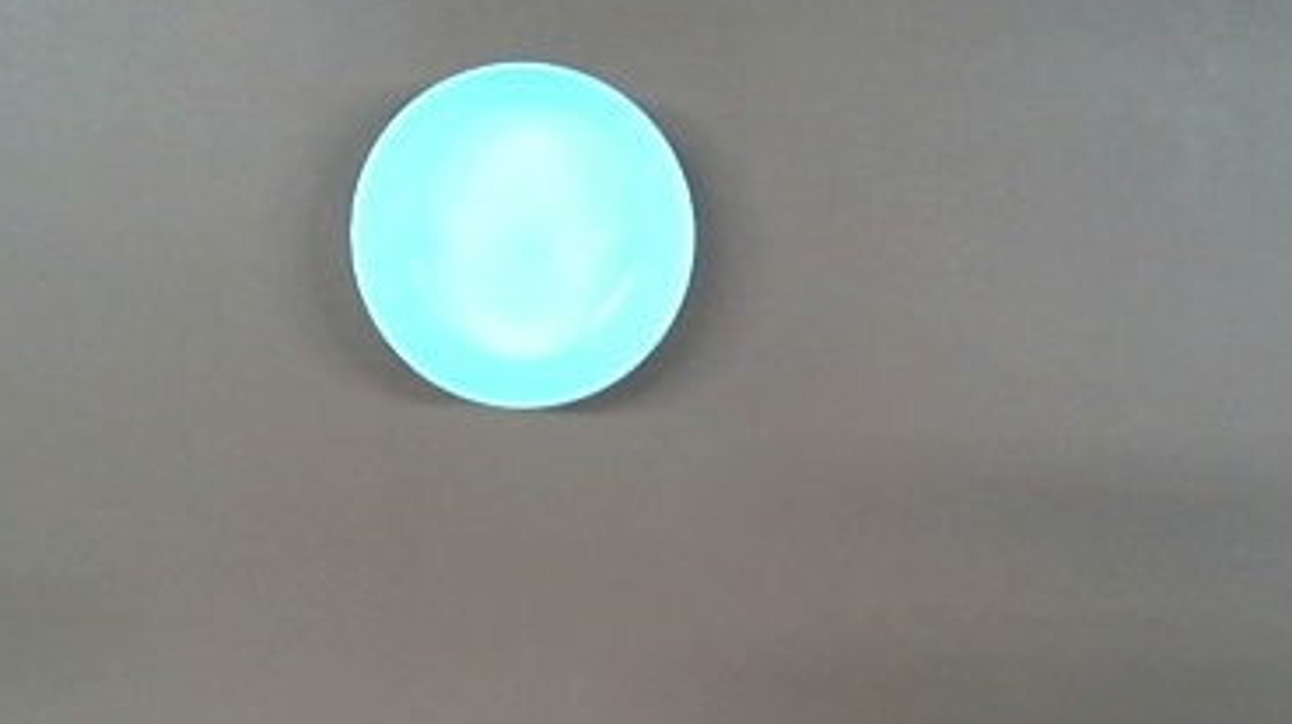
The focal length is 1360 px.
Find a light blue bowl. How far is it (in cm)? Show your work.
Position in the image: (519, 208)
Opposite edges: (521, 64), (521, 407)
Apparent span = 407 - 64 = 343 px
Actual span: about 12.2 cm
Depth = focal length * actual span / apparent span = 1360 * 12.2 / 343 = 48.4 cm
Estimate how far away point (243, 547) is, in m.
0.54
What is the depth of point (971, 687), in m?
0.55
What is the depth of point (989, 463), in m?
0.53
